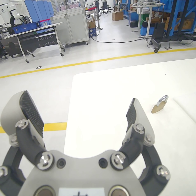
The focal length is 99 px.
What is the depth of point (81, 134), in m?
0.295
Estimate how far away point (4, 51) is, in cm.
345.3
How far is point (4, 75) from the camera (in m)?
2.450
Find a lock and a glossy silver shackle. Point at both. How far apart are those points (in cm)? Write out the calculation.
Lock: at (157, 109), depth ≈ 29.7 cm
Glossy silver shackle: at (164, 98), depth ≈ 27.6 cm
Gap across the image ≈ 3.3 cm
Depth gap = 29.7 - 27.6 = 2.1 cm
Straight-line distance = √(gap across the image² + depth gap²) = √(3.3² + 2.1²) = 3.9 cm
